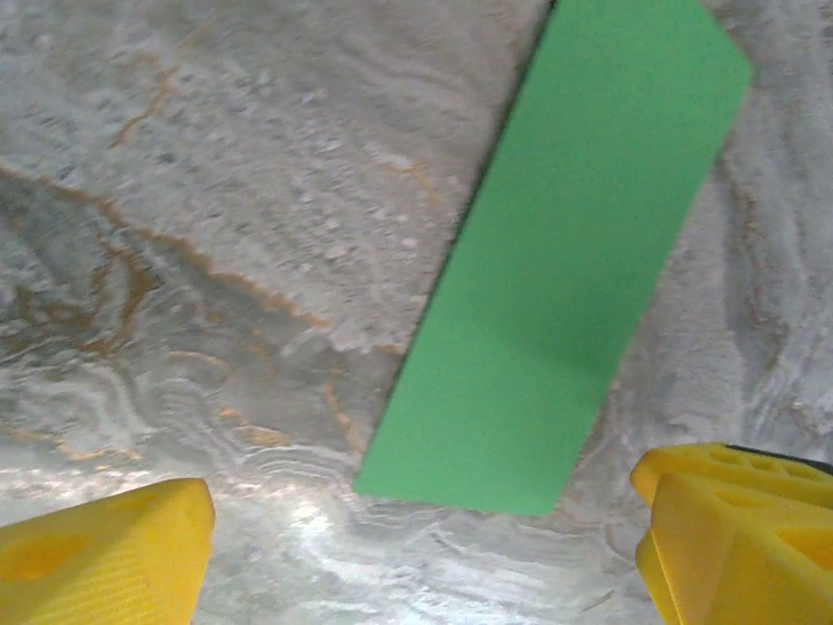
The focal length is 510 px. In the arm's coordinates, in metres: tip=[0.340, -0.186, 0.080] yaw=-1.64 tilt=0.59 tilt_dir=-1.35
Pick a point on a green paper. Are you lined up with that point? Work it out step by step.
Green paper: pixel (626, 107)
Where the gripper would land: (308, 384)
Gap right in the image ~ 0.120 m
Gap up in the image ~ 0.078 m
Image right, in the arm's axes = (cos(yaw), sin(yaw)) = (cos(-1.64), sin(-1.64)) = (-0.069, -0.998)
Image up, in the arm's axes = (-sin(yaw), cos(yaw)) = (0.998, -0.069)
Move = gap right * image right + gap up * image up = 0.120 * (-0.069, -0.998) + 0.078 * (0.998, -0.069) = (0.070, -0.125) m
New position = tip + move = (0.340, -0.186) + (0.070, -0.125) = (0.410, -0.311) m
Distance to move = sqrt(0.070**2 + (-0.125)**2) = 0.143 m
Lined up (within 0.02 m)? 0.143 >= 0.02, so no
